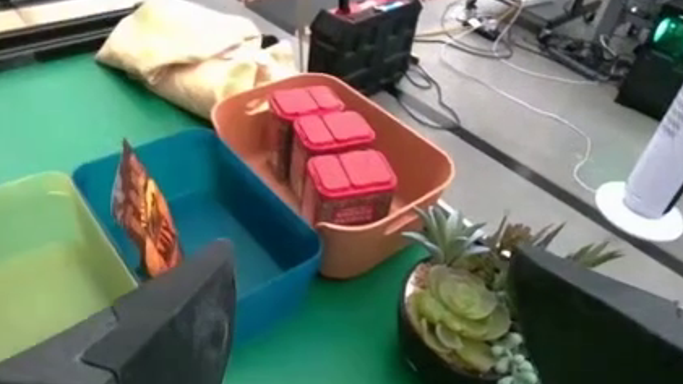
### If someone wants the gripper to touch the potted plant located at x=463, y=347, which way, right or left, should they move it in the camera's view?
right

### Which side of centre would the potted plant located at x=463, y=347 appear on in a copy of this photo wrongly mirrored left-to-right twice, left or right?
right

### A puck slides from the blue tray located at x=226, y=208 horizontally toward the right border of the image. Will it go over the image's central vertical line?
yes

